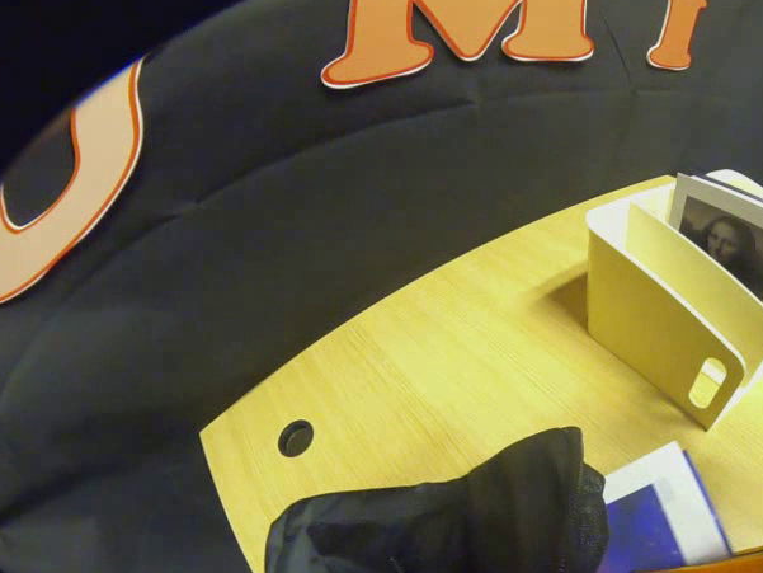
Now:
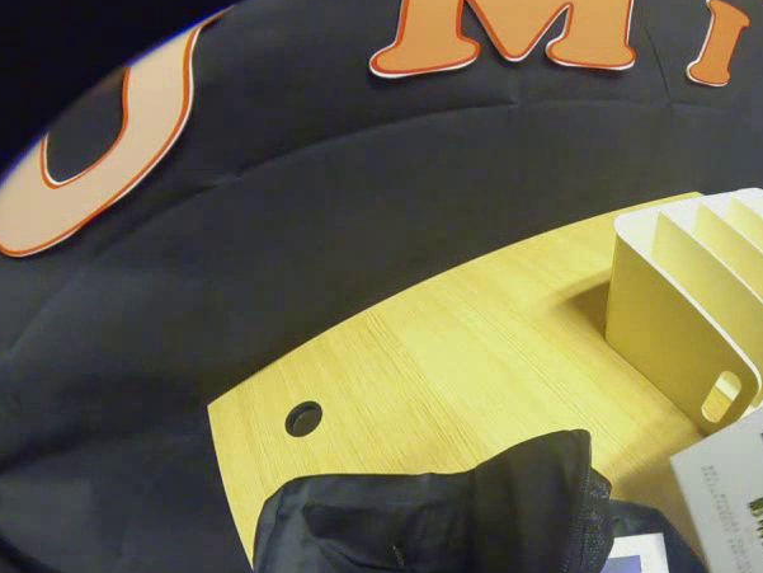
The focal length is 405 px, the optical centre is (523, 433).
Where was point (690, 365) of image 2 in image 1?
[673, 352]
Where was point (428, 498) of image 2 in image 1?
[425, 508]
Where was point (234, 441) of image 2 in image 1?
[230, 467]
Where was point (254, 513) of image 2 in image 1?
[260, 537]
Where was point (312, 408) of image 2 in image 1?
[303, 427]
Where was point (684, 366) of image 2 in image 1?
[668, 354]
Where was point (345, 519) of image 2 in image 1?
[348, 535]
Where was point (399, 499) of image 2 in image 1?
[399, 512]
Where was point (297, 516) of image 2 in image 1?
[303, 537]
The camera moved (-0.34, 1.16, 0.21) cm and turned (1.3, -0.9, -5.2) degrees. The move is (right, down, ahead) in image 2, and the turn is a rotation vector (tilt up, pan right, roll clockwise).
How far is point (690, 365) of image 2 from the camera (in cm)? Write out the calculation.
In image 1: (673, 352)
Lens distortion: too large to triangulate
Depth by eye ≈ 40.6 cm
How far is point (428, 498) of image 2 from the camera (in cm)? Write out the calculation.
In image 1: (425, 508)
Lens distortion: too large to triangulate
Depth by eye ≈ 37.4 cm
